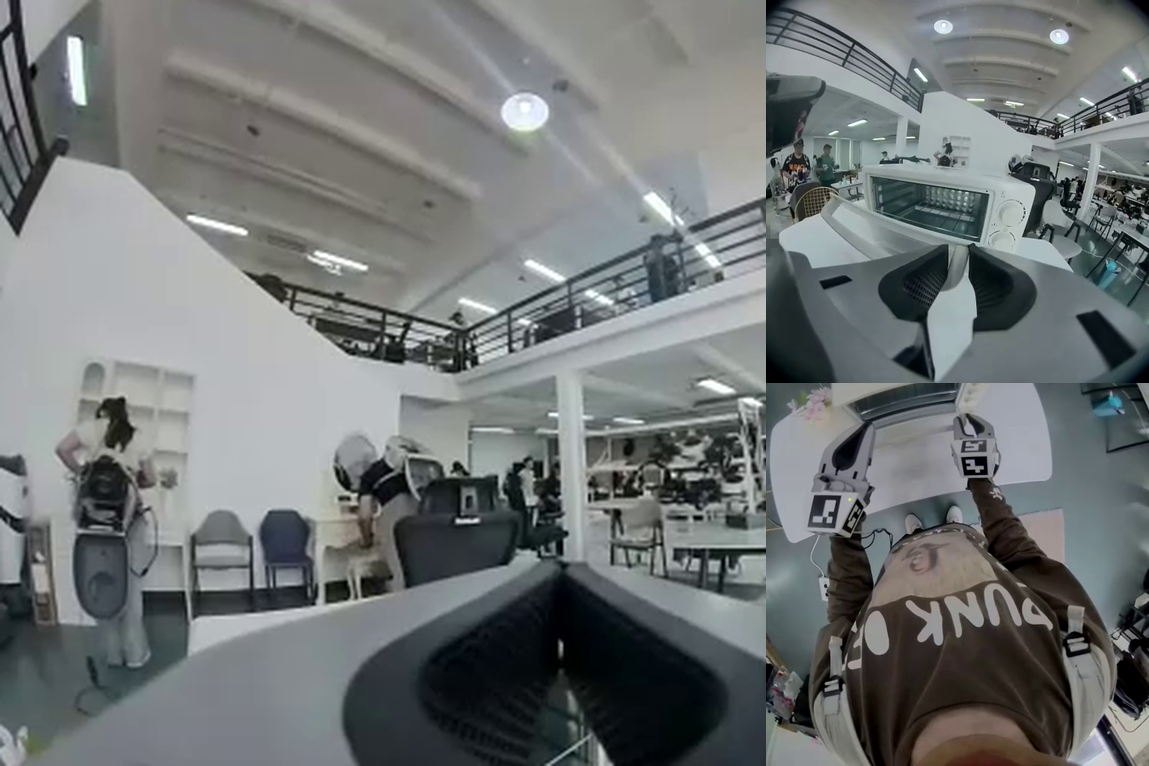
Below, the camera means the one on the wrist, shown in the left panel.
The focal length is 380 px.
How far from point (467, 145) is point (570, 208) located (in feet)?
5.737

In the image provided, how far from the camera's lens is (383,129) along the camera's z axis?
4901 millimetres

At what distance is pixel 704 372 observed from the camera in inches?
144.72

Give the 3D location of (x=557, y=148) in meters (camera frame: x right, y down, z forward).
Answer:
(2.071, -3.236, 4.249)

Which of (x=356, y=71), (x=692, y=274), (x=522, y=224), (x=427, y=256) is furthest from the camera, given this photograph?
(x=427, y=256)

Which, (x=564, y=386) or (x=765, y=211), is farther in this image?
(x=564, y=386)

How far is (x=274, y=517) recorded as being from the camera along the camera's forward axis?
135.71 inches

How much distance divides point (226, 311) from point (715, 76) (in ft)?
18.680

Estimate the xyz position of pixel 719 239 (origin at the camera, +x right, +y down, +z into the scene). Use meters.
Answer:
(3.245, -1.566, 2.632)

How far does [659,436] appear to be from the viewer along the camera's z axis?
121.35 inches

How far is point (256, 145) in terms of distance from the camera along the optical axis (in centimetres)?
538.1

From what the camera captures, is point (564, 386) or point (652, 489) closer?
point (652, 489)

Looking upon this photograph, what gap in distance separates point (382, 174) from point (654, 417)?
18.323ft

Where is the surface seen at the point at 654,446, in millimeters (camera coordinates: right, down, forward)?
(2672, 687, 3102)

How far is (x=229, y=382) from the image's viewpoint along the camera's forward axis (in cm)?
350.7

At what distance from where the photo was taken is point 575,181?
4.459 metres

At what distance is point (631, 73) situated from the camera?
2987 millimetres

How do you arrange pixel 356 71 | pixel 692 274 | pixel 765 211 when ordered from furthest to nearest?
pixel 356 71
pixel 692 274
pixel 765 211

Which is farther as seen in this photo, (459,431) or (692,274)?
(459,431)

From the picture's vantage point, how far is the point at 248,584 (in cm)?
322.6

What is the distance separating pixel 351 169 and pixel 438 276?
2437 millimetres

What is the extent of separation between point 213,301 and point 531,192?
4375 millimetres

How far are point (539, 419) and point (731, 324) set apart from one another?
3848 millimetres
